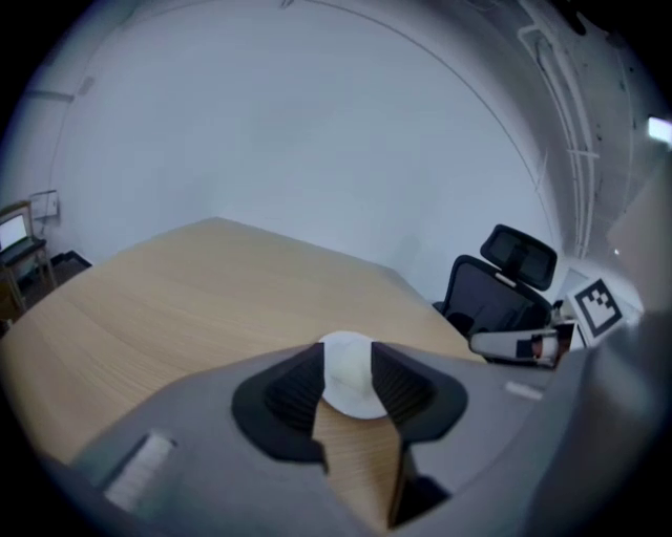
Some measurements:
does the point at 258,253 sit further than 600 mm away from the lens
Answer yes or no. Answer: No
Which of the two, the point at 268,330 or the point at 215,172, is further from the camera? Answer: The point at 215,172
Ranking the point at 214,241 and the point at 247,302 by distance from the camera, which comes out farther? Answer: The point at 214,241
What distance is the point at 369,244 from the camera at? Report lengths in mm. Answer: 805 mm
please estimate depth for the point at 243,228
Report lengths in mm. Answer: 605 mm
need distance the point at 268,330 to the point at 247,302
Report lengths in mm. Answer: 79 mm
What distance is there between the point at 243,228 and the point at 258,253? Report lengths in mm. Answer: 239 mm
